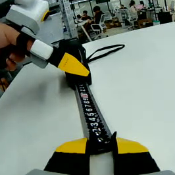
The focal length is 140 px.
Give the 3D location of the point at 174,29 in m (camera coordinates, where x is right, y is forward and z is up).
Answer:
(0.370, 0.472, 0.242)

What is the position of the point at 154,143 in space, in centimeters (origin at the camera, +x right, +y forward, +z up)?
(6.1, 11.2, -5.4)

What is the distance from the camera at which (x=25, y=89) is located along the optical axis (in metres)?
0.32

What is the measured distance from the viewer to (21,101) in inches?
10.54

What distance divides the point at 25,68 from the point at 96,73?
359 millimetres

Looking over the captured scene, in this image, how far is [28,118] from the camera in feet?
0.69

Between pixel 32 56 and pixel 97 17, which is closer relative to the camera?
pixel 32 56

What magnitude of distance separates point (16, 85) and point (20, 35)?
21.5 centimetres

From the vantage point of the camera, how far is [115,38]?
557 mm

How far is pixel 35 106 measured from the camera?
234 mm

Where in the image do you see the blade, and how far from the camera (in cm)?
(93, 118), 15.0 cm

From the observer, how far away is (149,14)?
3.94 meters

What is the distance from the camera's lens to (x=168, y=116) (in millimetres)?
133

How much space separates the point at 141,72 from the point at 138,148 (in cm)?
17.8

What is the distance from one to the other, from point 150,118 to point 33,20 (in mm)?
234

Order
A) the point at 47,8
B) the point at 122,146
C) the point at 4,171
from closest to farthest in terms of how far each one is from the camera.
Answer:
the point at 122,146
the point at 4,171
the point at 47,8

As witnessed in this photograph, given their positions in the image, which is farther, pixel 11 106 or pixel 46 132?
pixel 11 106

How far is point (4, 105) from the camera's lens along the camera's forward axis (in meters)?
0.27
